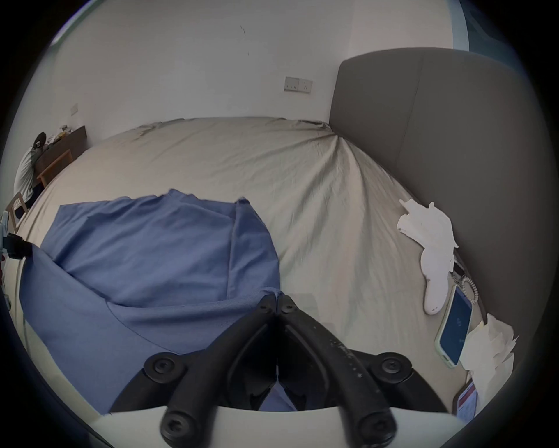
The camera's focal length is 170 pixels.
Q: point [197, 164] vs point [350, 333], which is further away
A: It's point [197, 164].
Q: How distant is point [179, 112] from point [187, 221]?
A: That's roughly 117.3 centimetres.
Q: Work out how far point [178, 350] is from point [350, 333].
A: Estimated: 16.9 centimetres.
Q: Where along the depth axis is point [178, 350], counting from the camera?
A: Looks like 10.1 centimetres.
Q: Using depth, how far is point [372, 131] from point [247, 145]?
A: About 48.6 centimetres apart.
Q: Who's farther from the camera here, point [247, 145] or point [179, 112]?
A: Point [179, 112].
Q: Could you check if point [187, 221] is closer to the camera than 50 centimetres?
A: yes
